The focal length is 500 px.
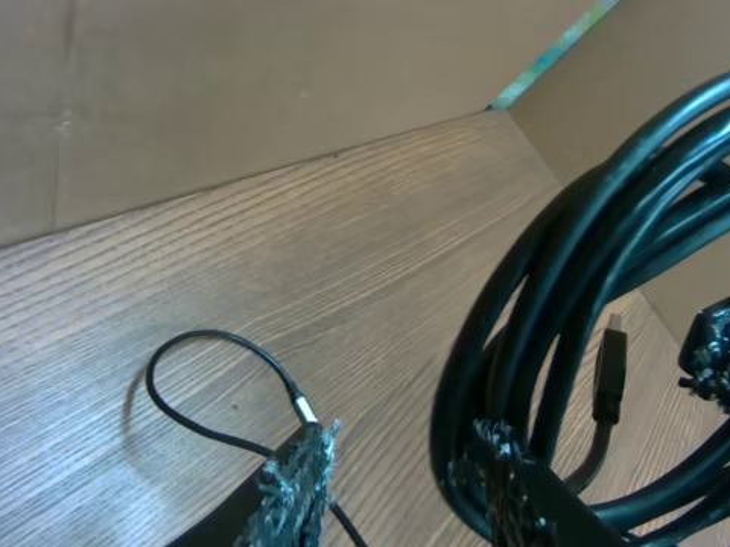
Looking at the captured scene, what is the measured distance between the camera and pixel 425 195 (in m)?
0.639

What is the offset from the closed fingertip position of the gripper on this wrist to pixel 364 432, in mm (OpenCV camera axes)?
(-8, 107, 347)

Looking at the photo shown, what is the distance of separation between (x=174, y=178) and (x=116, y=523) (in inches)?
10.13

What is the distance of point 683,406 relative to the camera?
733 millimetres

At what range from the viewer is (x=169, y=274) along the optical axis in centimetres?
42.1

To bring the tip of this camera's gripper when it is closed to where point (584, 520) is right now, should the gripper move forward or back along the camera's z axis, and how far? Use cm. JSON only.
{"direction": "back", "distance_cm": 3.7}

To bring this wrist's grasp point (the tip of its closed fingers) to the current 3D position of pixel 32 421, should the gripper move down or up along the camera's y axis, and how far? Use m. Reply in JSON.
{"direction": "down", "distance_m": 0.060}

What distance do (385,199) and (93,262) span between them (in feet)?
1.041

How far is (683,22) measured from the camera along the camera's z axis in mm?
652

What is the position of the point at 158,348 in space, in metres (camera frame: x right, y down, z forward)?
(-0.154, 0.057, 0.389)

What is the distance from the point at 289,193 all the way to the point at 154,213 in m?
0.136

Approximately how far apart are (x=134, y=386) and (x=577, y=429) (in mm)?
487

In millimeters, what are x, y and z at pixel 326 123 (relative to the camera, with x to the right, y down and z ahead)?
(-38, -151, 504)

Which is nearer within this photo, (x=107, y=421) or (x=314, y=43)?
(x=107, y=421)

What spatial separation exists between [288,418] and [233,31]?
0.288 metres

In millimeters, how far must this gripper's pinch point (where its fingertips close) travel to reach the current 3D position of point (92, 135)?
319

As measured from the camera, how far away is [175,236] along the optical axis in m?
0.439

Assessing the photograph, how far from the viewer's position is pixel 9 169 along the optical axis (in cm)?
31.4

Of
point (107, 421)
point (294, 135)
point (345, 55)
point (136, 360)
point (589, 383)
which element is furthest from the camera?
point (589, 383)

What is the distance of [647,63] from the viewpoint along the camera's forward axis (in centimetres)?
70.0

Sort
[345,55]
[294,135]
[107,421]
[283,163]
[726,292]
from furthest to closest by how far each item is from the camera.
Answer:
[726,292] > [283,163] > [294,135] > [345,55] > [107,421]

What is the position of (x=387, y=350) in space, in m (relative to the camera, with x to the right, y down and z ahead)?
(0.023, 0.077, 0.496)

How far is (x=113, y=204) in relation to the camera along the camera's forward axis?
40.8 cm

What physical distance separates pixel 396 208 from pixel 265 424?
0.303 metres

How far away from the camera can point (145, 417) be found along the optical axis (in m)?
0.363

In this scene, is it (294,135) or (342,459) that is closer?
(342,459)

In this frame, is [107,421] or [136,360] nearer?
[107,421]
